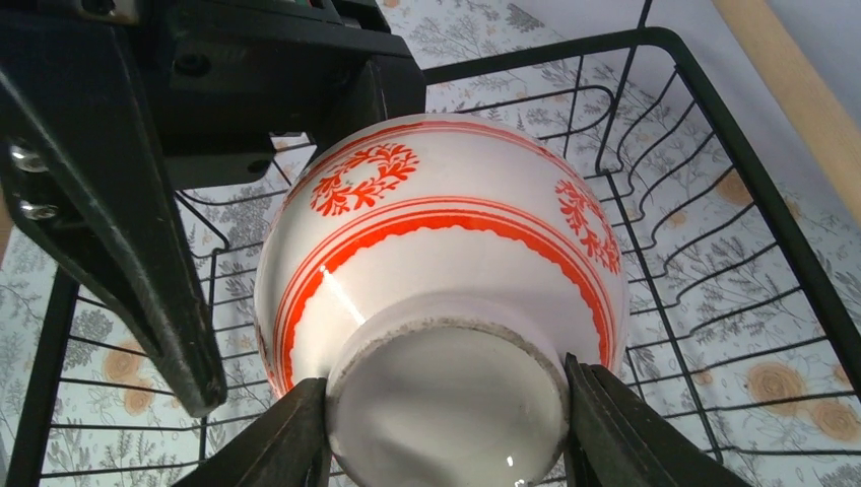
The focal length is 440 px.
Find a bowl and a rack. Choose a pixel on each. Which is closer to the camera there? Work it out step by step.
Bowl: at (447, 233), depth ≈ 9.1 cm
Rack: at (711, 112), depth ≈ 27.0 cm
Comparison: 9.1 < 27.0
Closer to the camera: bowl
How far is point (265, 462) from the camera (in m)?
0.06
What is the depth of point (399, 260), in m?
0.09
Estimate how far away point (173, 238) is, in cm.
8.6
